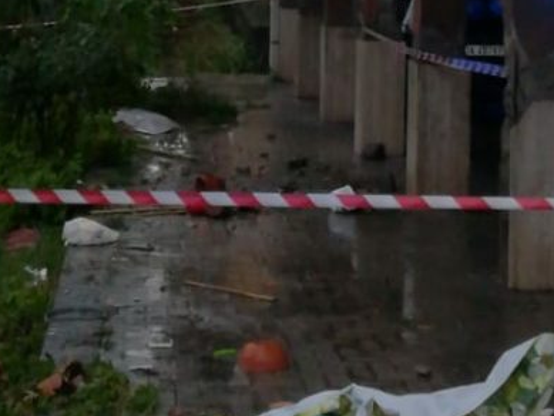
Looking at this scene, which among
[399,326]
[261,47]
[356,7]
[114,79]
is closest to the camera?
[399,326]

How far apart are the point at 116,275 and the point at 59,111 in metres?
4.88

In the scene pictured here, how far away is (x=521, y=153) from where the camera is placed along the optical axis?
1052cm

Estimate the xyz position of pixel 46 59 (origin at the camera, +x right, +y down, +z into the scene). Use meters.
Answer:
(-2.11, -1.36, 15.53)

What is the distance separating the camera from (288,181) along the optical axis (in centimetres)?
1553

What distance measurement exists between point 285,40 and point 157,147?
35.0 feet

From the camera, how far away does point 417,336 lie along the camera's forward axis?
9.44m

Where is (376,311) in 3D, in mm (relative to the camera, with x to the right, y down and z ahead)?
(590, 611, 10158)

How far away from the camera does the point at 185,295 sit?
10443 mm

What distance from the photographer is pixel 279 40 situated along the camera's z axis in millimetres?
28683

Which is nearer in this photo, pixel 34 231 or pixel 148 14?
pixel 34 231

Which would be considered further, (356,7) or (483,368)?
(356,7)

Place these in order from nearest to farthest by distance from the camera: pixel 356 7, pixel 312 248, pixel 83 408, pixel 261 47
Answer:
pixel 83 408 → pixel 312 248 → pixel 356 7 → pixel 261 47

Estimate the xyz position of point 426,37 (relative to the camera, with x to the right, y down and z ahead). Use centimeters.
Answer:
(116, -132, 1332)

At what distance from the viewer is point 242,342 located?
9.23 metres

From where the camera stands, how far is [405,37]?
1928 cm

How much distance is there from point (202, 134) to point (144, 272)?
8533mm

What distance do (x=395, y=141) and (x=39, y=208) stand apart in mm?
5405

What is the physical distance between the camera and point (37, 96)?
50.5 ft

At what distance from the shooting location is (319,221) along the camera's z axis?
44.2 feet

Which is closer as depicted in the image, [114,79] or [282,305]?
[282,305]

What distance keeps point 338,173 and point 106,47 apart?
2493 mm

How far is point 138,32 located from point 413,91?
17.3 feet
